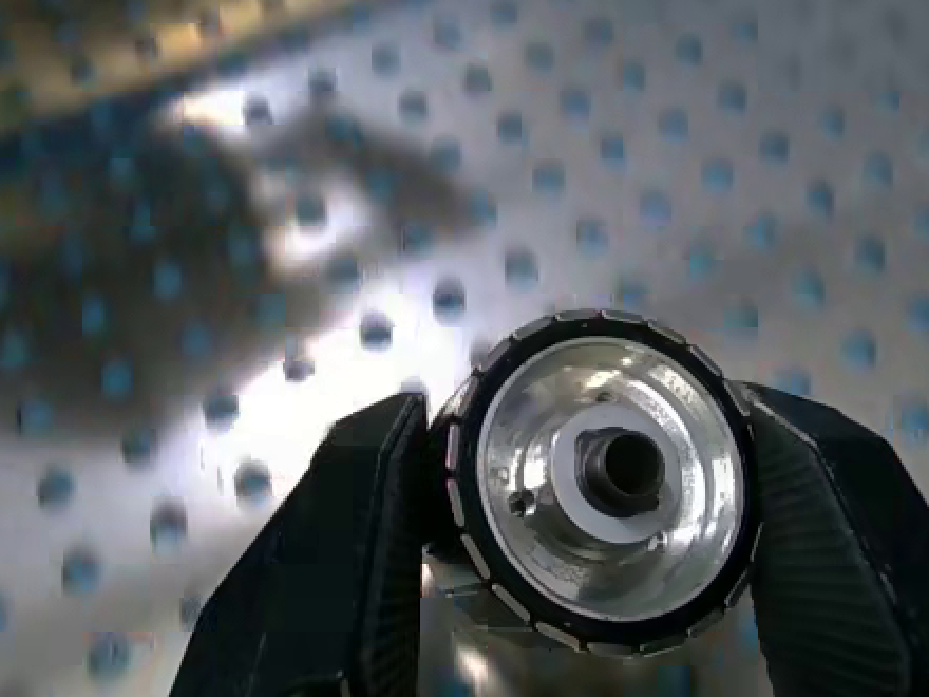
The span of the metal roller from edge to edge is three centimetres.
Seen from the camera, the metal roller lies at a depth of nine centimetres.
